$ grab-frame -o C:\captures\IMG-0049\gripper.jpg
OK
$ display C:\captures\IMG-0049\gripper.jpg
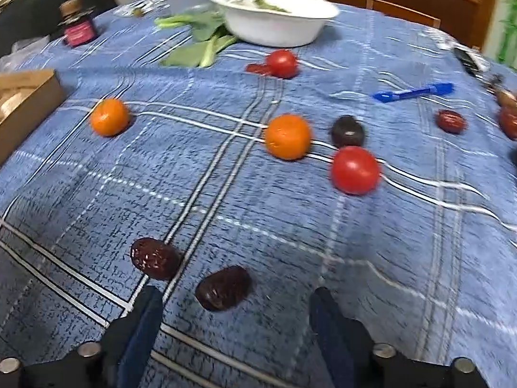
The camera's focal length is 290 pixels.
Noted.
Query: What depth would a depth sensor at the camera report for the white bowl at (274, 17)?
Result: 24.4cm
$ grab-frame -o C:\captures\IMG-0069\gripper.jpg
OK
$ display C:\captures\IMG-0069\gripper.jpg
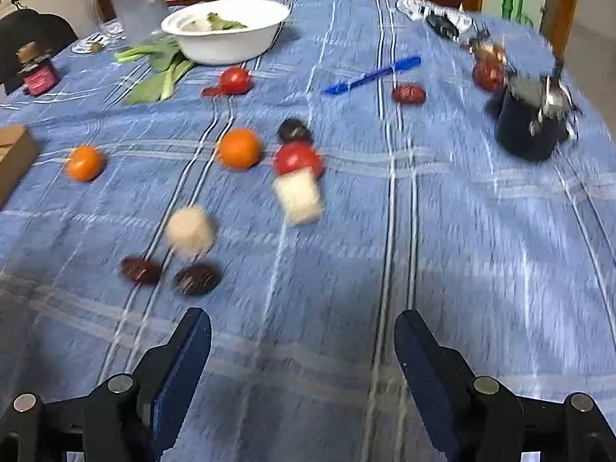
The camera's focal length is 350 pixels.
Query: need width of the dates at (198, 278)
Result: 1.9cm
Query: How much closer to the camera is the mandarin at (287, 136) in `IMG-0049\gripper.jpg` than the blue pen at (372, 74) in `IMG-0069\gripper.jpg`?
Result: 14.8cm
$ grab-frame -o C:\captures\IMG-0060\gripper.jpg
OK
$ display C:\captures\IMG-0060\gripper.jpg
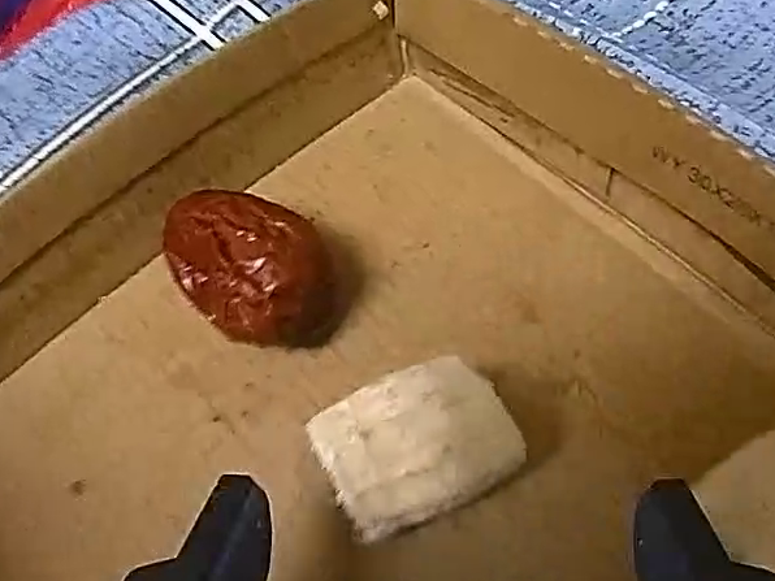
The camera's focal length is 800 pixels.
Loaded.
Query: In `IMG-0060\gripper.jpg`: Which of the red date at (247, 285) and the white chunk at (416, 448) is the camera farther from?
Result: the red date
